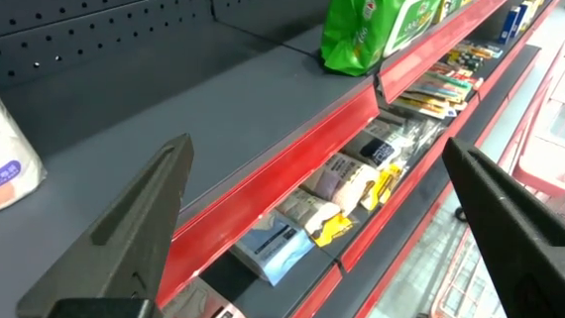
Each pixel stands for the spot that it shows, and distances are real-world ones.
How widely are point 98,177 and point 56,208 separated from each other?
1.48 inches

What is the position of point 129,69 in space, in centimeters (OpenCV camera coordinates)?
(-19.8, -11.6, 43.3)

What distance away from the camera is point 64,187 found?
11.15 inches

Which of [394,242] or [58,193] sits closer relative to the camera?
[58,193]

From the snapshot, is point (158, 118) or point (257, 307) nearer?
point (158, 118)

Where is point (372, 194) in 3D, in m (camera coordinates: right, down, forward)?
(0.209, 0.083, 0.755)

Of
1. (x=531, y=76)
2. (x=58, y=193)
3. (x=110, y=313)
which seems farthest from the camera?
(x=531, y=76)

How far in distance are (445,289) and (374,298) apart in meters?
0.292

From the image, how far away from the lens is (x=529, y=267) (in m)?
0.081

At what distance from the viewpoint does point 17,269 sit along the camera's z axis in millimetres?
229

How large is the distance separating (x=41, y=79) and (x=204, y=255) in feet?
1.082

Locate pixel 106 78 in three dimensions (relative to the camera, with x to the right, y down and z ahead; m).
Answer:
(-0.218, -0.100, 0.416)

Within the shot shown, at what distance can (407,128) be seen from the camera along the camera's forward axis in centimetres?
89.8

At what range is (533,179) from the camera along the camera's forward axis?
53.7 cm

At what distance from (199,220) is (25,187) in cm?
14.6

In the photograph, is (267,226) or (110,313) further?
(267,226)

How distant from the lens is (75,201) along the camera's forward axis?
0.888 ft

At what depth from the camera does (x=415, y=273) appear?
117.2cm

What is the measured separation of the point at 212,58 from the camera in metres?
0.443

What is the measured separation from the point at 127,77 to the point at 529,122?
827mm

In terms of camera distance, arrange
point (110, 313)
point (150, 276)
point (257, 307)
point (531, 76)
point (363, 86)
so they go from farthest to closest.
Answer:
point (531, 76), point (257, 307), point (363, 86), point (150, 276), point (110, 313)

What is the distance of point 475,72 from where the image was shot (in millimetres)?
1191

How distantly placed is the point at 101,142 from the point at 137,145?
0.126 feet
